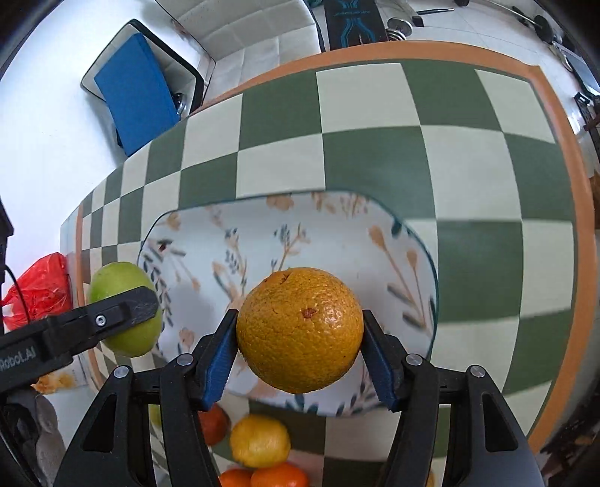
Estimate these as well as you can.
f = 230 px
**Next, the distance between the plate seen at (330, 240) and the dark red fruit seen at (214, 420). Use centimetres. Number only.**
20.9

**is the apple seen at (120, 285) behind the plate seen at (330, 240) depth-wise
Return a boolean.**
false

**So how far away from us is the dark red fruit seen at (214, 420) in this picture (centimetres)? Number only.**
17.9

